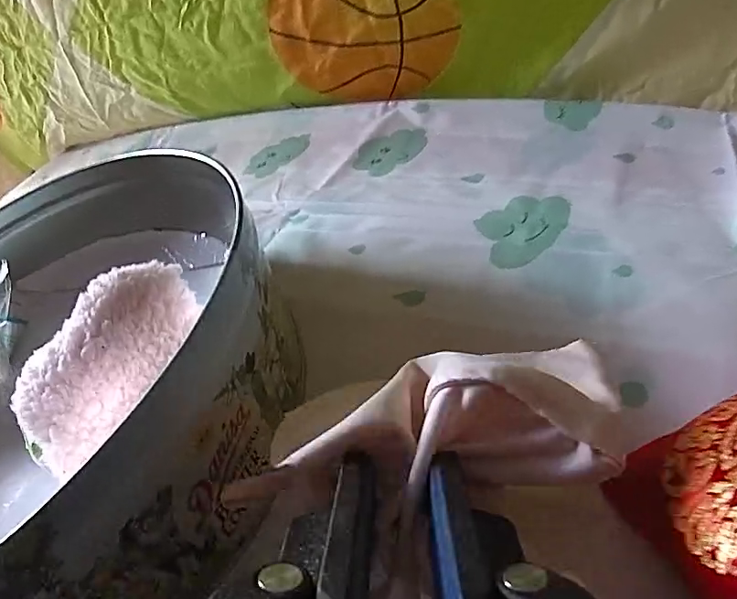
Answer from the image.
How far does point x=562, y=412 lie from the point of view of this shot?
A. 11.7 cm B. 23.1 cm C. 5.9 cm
A.
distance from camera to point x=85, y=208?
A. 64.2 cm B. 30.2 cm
B.
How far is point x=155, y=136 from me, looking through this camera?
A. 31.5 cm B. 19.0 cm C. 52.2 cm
C.
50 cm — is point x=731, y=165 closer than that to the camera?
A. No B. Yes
B.
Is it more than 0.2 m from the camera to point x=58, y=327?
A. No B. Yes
B.
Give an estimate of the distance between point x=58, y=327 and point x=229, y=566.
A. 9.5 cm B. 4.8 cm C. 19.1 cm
C.
